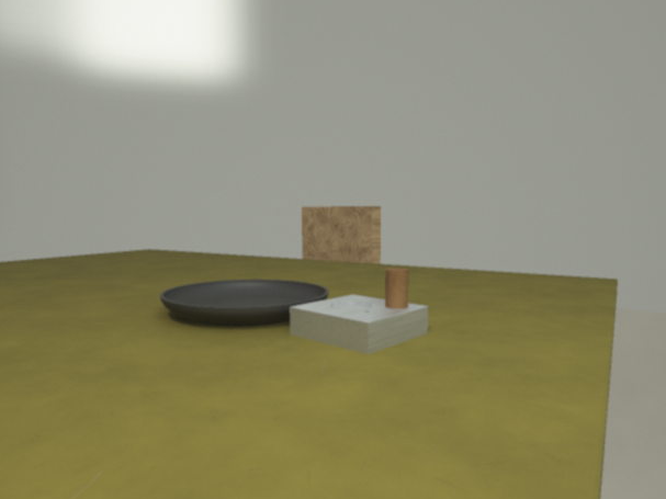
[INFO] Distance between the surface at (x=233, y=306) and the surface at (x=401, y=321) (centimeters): 22
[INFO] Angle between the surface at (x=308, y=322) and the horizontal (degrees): 90
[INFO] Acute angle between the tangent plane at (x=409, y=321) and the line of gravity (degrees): 0
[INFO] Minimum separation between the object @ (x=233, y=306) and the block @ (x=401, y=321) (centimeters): 1
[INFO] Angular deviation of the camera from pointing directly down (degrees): 85
